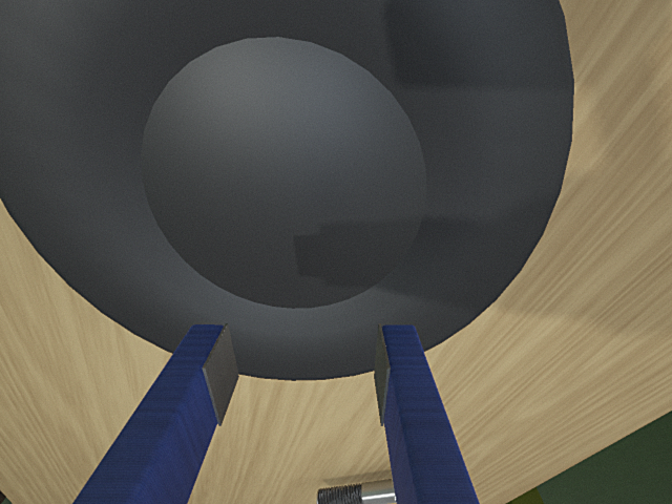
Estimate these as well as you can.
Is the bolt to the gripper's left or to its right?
Right
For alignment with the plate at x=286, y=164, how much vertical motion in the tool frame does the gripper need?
4.9 centimeters up
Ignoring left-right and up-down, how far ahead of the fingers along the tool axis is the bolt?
8.5 centimeters
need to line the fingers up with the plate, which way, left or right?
Left
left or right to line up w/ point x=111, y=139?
Left
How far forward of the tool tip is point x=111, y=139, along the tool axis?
5.7 centimeters
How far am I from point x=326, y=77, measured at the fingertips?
10.0 centimeters
